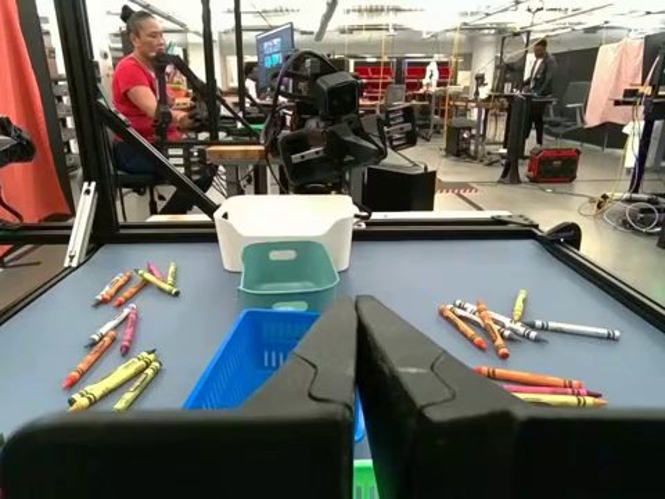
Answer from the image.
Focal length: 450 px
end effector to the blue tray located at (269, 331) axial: 254 mm.
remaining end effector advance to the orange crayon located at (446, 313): 344 mm.
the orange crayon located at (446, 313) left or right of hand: Right.
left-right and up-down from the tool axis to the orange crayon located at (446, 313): Right: 141 mm, then down: 186 mm.
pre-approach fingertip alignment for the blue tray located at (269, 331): Left: 46 mm, then down: 154 mm.
